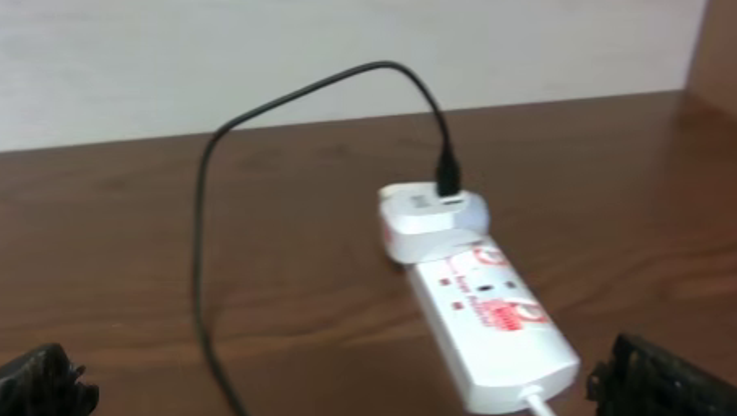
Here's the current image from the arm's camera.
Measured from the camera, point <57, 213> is 44 cm away.
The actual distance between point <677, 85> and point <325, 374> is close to 64 cm.
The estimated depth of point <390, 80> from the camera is 61 cm.
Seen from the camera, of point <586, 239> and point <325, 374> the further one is point <586, 239>.
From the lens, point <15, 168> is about 52 cm away.
